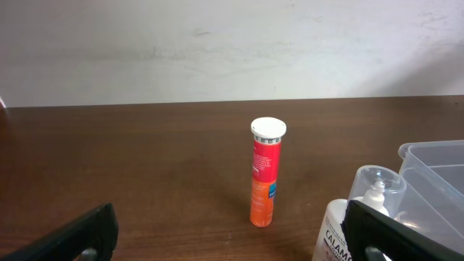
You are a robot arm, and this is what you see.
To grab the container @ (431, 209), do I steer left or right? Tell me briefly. For the container @ (431, 209), it's right.
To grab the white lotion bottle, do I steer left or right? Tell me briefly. For the white lotion bottle, it's right.
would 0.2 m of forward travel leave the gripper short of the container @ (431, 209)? nope
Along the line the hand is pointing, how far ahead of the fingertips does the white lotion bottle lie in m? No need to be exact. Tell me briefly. Approx. 0.06 m.
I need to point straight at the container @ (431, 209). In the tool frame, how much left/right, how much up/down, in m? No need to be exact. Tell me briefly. Move 0.20 m to the right and 0.10 m down.
